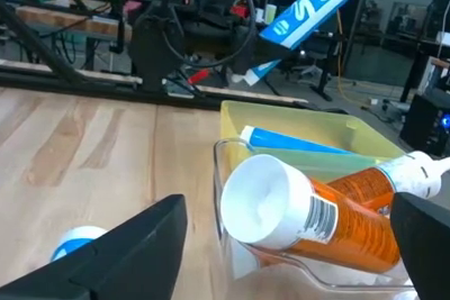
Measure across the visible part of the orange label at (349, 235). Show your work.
Physical size: about 4.0 cm
Edges: (339, 265), (360, 205)
Size in the image = sqrt((360 - 339)^2 + (265 - 205)^2) = 64 px
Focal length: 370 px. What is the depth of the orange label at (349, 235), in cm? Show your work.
Distance = focal length * physical size / size in the image = 370 * 4.0 / 64 = 23.1 cm
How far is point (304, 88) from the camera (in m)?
4.738
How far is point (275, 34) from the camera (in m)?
0.515
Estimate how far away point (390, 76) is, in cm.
506.4
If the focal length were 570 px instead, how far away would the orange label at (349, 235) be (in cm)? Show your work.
Distance = focal length * physical size / size in the image = 570 * 4.0 / 64 = 35.6 cm
